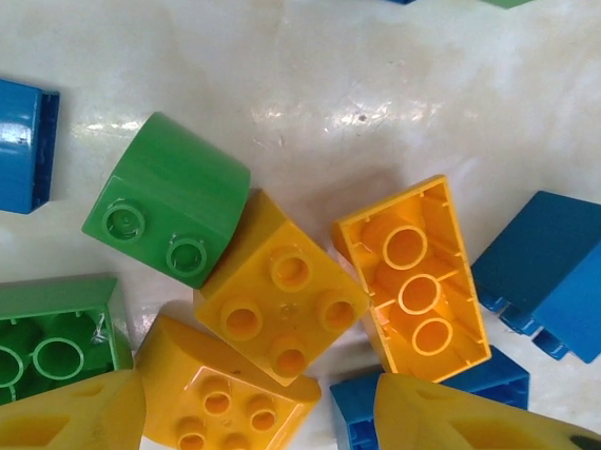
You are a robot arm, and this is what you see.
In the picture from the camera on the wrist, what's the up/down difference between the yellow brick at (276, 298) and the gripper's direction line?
0.7 inches up.
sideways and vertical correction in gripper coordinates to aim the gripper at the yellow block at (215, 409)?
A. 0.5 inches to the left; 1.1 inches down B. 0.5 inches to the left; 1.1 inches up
A. 0.5 inches to the left; 1.1 inches down
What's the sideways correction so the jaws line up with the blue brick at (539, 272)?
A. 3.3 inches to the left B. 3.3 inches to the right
B. 3.3 inches to the right
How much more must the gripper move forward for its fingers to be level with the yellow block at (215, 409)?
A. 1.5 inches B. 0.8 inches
B. 0.8 inches
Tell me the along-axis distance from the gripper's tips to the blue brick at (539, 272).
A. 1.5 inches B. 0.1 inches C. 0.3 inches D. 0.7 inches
A. 1.5 inches
